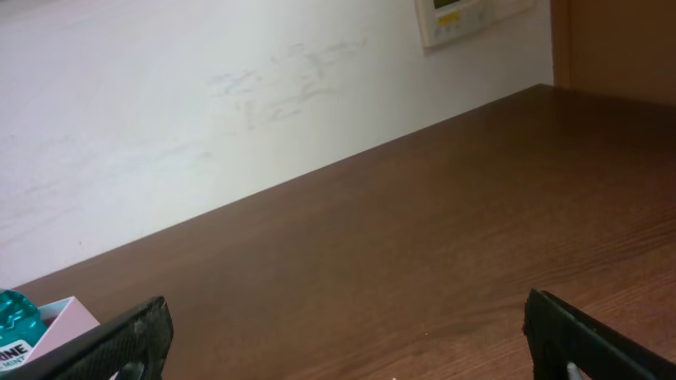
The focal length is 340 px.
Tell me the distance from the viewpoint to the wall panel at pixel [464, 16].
57.9 centimeters
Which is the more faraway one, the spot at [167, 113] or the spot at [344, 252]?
the spot at [167, 113]
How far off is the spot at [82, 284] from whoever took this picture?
52.5 centimeters
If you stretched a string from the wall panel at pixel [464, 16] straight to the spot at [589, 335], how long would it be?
62.6 centimeters
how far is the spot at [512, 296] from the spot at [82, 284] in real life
59.2 centimeters
